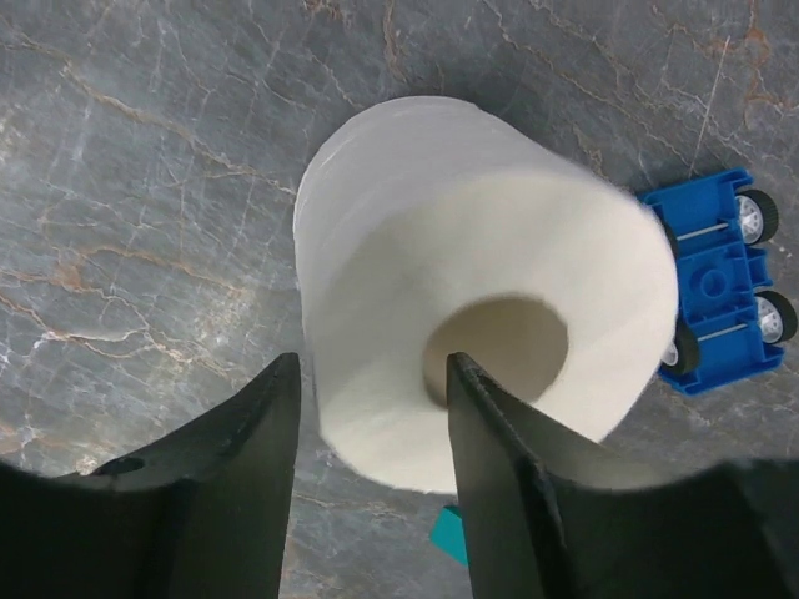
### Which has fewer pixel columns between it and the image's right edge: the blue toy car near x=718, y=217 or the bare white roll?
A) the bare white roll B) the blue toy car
B

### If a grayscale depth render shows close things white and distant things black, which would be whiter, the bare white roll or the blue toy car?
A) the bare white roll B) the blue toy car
A

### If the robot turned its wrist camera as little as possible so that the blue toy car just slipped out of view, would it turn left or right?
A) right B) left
B

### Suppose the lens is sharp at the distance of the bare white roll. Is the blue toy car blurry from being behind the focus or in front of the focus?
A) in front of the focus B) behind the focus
B

